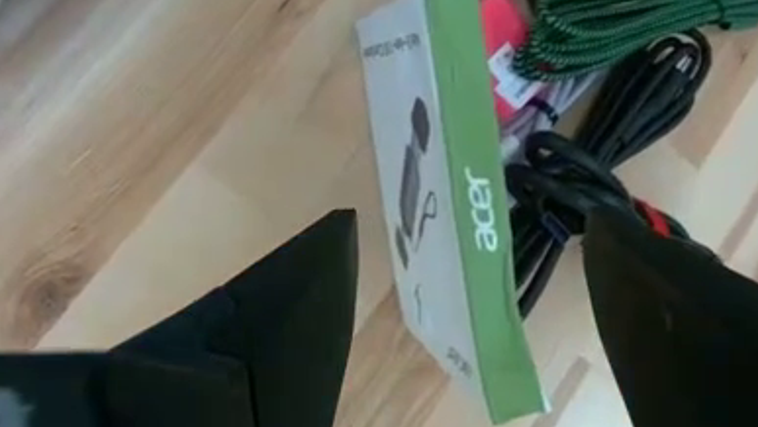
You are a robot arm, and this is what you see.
### How far is the green-edged white box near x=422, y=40 laterally from where the fingertips are? Tell me briefly.
0.010 meters to the left, more or less.

### Along the gripper's forward direction, how far do the fingertips have left to the green-edged white box? Tell me briefly.
0.063 meters in the pointing direction.

